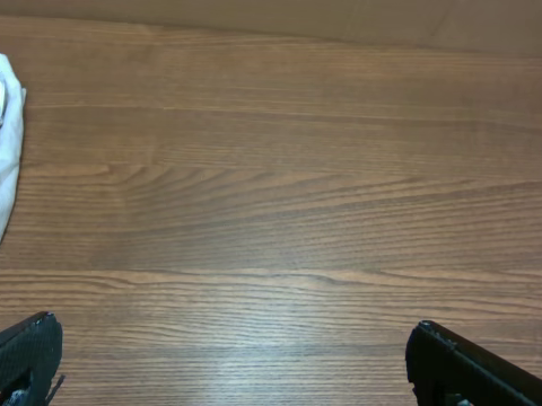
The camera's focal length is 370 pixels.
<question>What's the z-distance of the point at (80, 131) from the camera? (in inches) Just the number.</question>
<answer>16.0</answer>
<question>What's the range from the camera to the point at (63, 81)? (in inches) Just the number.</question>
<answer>17.3</answer>
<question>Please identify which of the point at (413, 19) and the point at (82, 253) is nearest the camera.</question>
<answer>point at (82, 253)</answer>
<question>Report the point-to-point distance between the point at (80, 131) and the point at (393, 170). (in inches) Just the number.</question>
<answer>14.9</answer>
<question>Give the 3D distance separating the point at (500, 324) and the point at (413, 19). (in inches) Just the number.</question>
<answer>17.1</answer>
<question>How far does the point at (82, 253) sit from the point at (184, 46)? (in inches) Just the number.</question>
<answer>12.9</answer>
